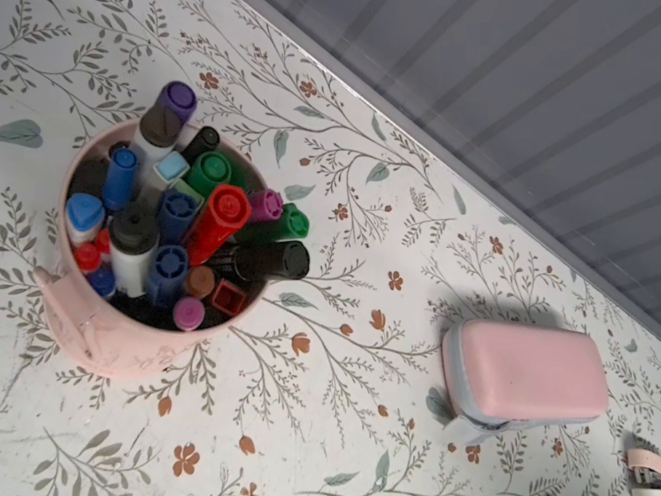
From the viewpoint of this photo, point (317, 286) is 14.4 inches away.
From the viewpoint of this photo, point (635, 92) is 17.0 inches away.
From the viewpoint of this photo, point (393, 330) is 15.4 inches away.
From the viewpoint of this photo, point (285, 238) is 8.0 inches away.
